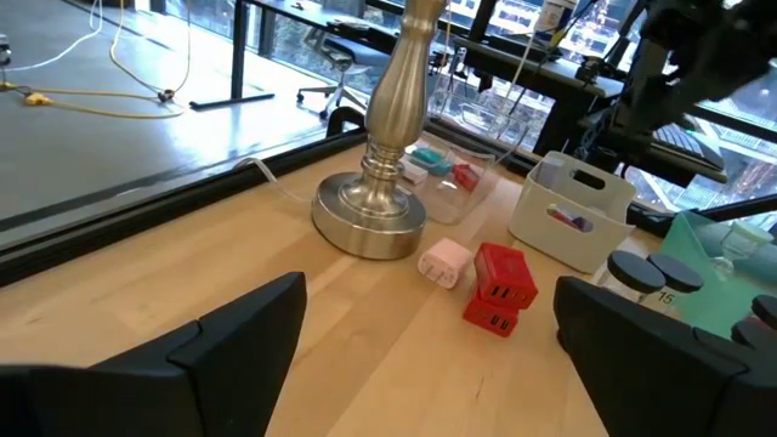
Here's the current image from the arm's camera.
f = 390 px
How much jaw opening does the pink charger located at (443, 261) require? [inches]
1.6 in.
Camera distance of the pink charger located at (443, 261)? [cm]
39.3 cm.
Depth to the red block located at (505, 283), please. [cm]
34.3 cm.
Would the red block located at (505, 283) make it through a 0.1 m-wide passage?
Yes.
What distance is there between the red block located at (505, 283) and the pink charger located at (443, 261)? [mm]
71 mm.
